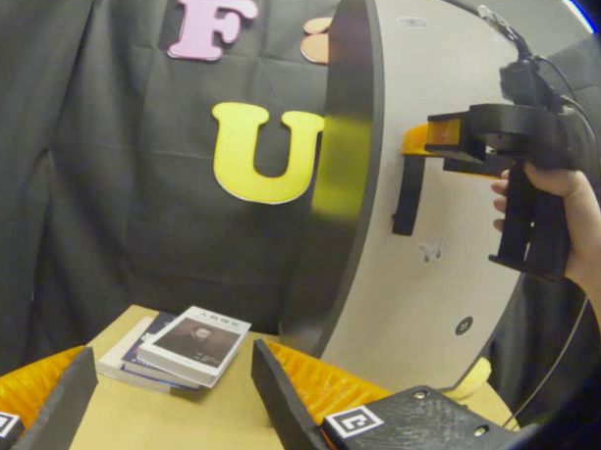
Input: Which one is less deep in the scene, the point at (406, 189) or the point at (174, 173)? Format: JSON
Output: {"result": "point at (406, 189)"}
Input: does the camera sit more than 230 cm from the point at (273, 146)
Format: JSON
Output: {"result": false}
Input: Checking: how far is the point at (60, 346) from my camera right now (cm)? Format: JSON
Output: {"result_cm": 83.5}
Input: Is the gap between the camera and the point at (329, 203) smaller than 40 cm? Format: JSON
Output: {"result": false}
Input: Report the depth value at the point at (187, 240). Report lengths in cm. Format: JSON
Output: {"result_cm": 89.0}
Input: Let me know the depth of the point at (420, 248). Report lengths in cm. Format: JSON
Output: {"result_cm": 46.7}
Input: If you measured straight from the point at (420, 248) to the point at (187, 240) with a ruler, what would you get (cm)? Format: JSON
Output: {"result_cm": 67.7}
